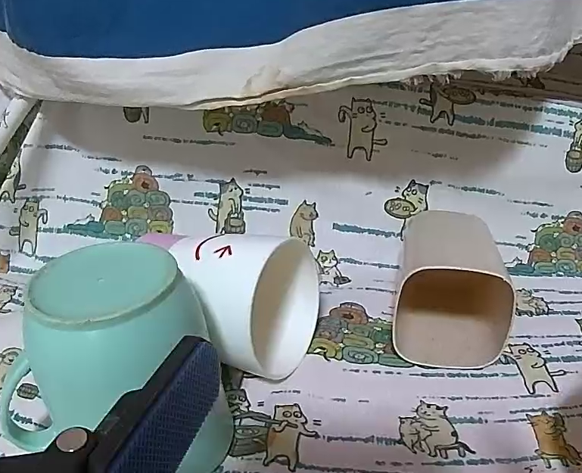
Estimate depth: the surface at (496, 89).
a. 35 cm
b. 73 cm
a
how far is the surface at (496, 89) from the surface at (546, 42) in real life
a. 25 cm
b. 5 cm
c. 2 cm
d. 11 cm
d
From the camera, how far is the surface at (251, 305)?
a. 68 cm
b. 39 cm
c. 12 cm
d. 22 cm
d
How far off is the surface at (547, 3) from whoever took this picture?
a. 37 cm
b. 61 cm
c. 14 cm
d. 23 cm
d
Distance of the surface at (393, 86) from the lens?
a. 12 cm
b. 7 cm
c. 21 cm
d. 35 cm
d
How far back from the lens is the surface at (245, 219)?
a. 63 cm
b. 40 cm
b
